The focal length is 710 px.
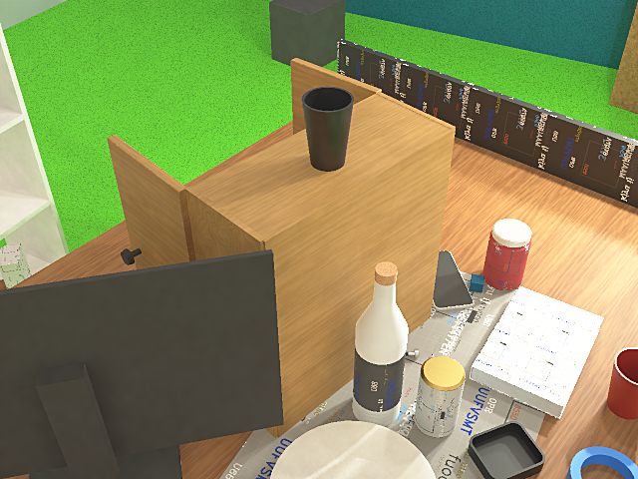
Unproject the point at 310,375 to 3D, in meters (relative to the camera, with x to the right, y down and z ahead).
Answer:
(-0.013, 0.207, 1.090)

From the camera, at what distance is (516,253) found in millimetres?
1294

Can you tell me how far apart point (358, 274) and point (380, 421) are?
24.3 centimetres

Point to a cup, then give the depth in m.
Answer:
(327, 126), 0.916 m

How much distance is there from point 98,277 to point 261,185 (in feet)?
0.835

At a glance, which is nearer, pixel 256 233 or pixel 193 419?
pixel 256 233

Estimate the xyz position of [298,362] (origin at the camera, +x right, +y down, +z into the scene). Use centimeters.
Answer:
(-3.0, 18.0, 104.6)

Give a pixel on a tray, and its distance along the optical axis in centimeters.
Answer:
(505,452), 108.5 centimeters

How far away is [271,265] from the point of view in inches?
33.00

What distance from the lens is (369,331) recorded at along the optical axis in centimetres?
100.6

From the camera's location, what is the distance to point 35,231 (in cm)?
235.4

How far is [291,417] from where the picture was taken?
1109mm

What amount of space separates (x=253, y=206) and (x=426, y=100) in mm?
993

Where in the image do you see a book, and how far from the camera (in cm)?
(536, 351), 120.0 cm

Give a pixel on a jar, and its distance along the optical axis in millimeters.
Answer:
[506,253], 1296 millimeters

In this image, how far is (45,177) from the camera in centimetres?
215.9

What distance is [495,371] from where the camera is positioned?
1.168 m

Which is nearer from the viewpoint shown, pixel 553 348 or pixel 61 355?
pixel 61 355

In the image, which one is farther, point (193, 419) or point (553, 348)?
point (553, 348)

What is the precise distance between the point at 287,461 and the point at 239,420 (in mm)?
109

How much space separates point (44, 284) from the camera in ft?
2.582
